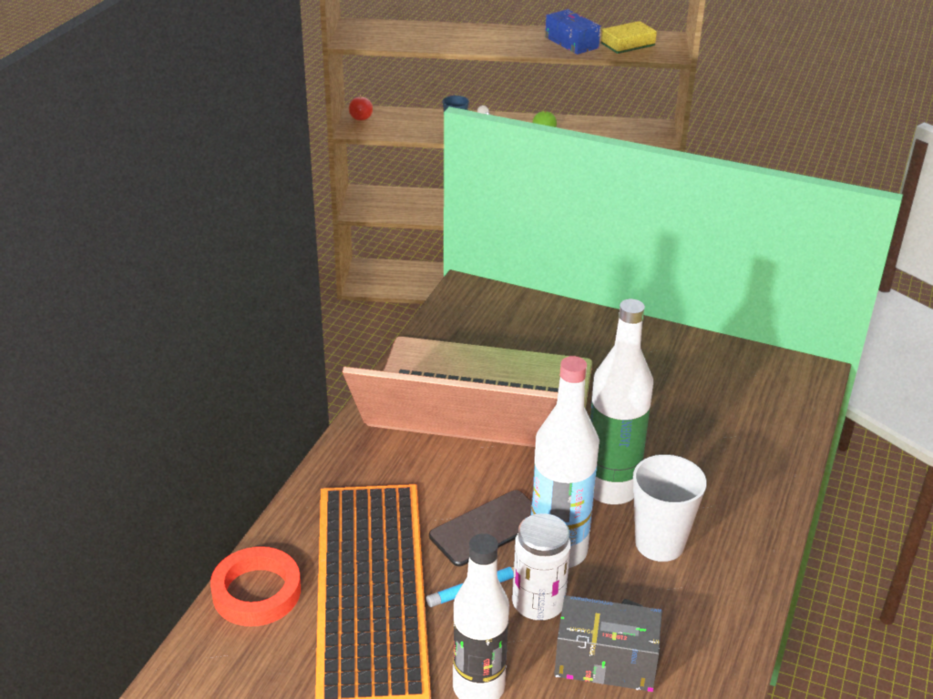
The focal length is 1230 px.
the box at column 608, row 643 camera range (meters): 1.4
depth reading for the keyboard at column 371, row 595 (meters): 1.5
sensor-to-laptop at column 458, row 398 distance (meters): 1.6
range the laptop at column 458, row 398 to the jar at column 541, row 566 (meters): 0.3
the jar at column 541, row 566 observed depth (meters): 1.4
